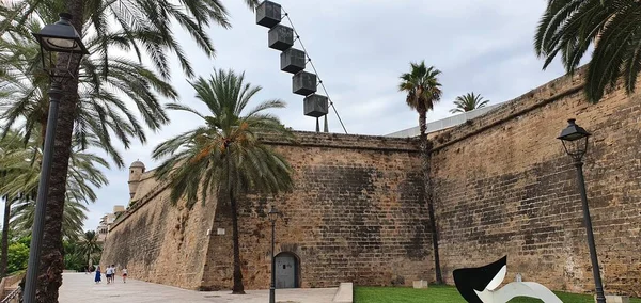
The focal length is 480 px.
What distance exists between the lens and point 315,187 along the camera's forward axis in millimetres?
18906

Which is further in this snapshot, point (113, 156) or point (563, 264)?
point (113, 156)

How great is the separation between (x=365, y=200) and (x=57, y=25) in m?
15.7

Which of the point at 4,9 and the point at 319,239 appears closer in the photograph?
the point at 4,9

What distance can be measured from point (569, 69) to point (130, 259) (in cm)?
2755

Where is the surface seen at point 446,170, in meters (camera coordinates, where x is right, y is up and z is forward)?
(5.04, -0.75, 19.12)

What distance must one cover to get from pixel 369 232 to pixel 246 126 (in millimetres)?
6916

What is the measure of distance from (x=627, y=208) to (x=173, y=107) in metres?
13.1

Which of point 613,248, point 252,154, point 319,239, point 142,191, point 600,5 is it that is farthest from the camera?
point 142,191

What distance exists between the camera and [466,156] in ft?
59.1

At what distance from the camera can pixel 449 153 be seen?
62.5 ft

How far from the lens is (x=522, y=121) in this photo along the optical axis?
15.4m

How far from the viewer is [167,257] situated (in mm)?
21688

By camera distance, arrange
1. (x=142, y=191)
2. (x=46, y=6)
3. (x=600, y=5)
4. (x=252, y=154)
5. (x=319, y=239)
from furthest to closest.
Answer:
(x=142, y=191), (x=319, y=239), (x=252, y=154), (x=46, y=6), (x=600, y=5)

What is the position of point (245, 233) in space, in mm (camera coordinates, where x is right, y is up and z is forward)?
(-2761, -2996, 17469)

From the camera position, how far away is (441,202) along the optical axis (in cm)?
1916

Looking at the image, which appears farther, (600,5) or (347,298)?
(347,298)

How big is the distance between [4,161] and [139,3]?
11.4 m

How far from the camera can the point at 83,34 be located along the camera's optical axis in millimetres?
10555

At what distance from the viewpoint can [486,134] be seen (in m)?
17.1

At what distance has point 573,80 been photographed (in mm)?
13453

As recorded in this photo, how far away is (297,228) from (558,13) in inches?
465

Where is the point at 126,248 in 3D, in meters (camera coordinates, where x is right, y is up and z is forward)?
(-12.97, -6.47, 31.88)
